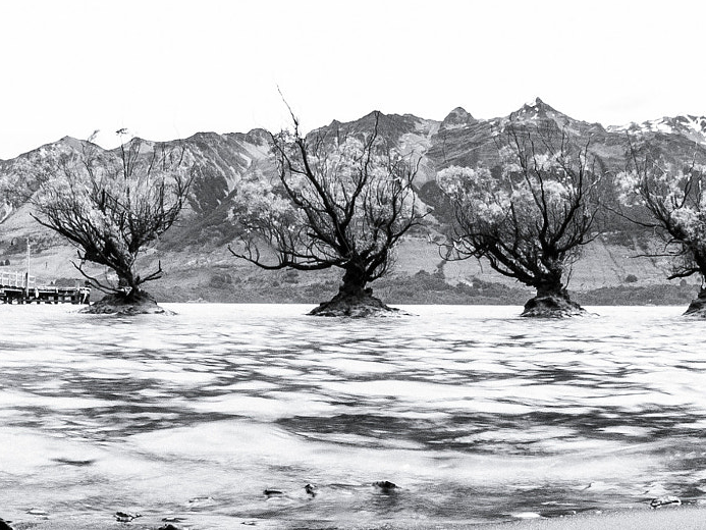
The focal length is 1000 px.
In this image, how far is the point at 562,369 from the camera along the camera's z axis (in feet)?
59.8

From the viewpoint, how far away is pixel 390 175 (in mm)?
55854

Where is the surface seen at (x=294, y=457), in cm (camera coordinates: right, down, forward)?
(-50, 164, 843)

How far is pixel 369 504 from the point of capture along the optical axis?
21.6 feet

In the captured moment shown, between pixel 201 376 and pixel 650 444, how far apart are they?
8.76 metres

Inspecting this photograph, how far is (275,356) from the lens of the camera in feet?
71.1

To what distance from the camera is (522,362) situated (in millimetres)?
20156

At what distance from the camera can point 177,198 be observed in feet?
181

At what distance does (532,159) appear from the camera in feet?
198

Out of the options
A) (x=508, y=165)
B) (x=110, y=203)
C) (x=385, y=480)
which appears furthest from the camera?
(x=508, y=165)

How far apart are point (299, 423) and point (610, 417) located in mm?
3413

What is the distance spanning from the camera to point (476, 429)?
10.2 meters

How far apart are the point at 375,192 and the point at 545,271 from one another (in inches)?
439

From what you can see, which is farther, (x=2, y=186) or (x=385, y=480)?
(x=2, y=186)

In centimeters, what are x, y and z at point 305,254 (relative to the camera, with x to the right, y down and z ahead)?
(-271, -55, 5573)

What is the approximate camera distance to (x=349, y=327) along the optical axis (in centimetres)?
3879

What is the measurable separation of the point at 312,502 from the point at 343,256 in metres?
47.1

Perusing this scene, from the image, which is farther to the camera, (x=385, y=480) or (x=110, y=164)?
(x=110, y=164)

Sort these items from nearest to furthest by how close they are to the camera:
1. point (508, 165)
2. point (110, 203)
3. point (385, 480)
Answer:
point (385, 480) < point (110, 203) < point (508, 165)

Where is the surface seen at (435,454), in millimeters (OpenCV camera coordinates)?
(710, 1643, 8622)

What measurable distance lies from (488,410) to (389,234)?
41377mm

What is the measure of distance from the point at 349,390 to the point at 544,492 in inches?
290

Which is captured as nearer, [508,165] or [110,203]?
[110,203]
